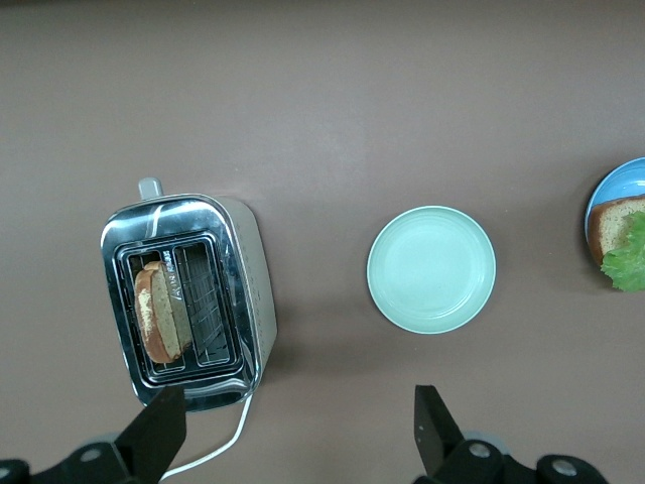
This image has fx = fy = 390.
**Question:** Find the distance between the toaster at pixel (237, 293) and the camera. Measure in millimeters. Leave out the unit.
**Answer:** 436

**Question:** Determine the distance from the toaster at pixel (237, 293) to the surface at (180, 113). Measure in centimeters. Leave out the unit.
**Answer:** 32.2

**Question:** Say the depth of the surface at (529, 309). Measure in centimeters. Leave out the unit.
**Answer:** 62.5

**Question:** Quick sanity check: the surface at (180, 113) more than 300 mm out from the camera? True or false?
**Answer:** true

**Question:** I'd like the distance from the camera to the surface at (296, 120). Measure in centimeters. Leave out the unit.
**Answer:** 59.4

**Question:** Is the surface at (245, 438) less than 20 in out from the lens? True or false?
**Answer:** false

